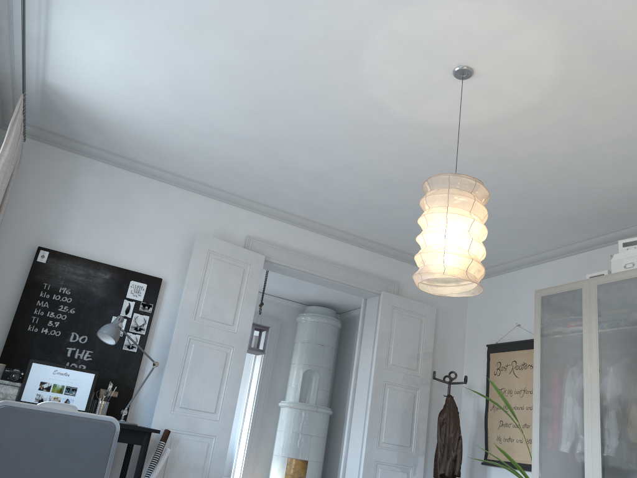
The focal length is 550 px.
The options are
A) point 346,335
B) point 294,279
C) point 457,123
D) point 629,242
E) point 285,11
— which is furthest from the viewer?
point 346,335

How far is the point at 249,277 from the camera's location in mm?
4842

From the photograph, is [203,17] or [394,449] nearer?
[203,17]

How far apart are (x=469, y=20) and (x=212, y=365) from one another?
3171 mm

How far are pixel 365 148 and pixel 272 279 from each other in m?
3.79

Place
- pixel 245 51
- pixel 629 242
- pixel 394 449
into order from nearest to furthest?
1. pixel 245 51
2. pixel 629 242
3. pixel 394 449

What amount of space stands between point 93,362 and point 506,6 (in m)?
3.60

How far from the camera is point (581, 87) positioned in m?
2.97

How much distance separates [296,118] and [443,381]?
9.77ft

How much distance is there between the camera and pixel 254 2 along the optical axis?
2.75m

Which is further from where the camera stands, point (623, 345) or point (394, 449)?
point (623, 345)

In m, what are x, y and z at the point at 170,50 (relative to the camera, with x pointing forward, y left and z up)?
(3.20, 0.86, 1.15)

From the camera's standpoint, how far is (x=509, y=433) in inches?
196

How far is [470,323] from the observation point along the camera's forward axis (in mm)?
5900

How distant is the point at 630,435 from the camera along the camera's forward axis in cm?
547

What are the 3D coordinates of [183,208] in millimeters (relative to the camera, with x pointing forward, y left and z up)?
(4819, 1177, 352)

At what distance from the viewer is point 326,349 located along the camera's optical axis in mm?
7866

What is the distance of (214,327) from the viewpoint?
4562mm

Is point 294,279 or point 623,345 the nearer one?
point 623,345

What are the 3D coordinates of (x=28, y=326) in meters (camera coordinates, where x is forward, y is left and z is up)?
(4.00, 2.11, -0.56)

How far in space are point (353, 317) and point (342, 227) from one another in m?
3.34

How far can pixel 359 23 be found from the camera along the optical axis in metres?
2.78

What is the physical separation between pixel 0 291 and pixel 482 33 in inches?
144
